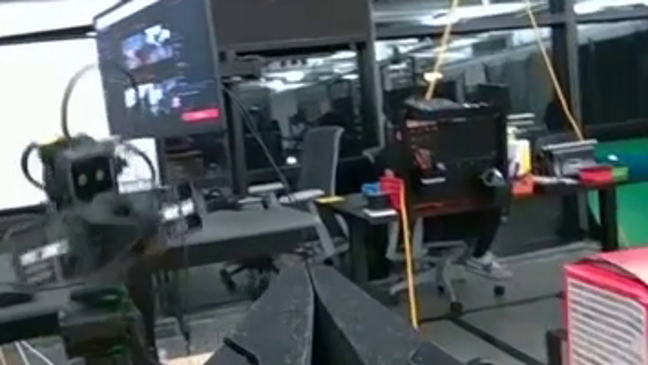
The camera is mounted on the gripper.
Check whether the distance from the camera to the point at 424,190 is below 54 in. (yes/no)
No
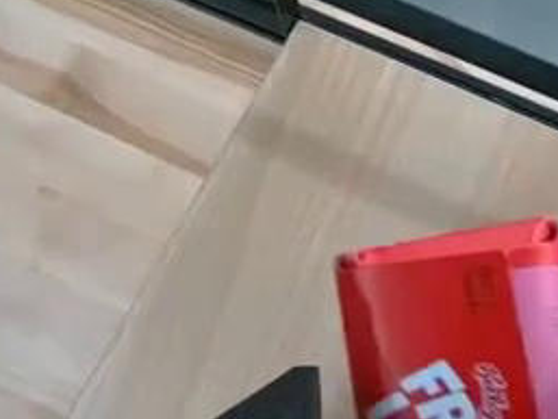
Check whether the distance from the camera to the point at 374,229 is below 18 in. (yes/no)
Yes
